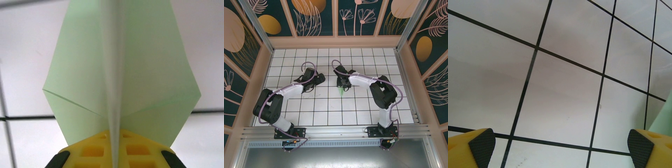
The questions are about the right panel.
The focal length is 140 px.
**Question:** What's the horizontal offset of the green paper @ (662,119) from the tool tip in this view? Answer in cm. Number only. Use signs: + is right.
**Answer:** +18.0

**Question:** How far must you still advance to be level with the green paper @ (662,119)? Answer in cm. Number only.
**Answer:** 12.2

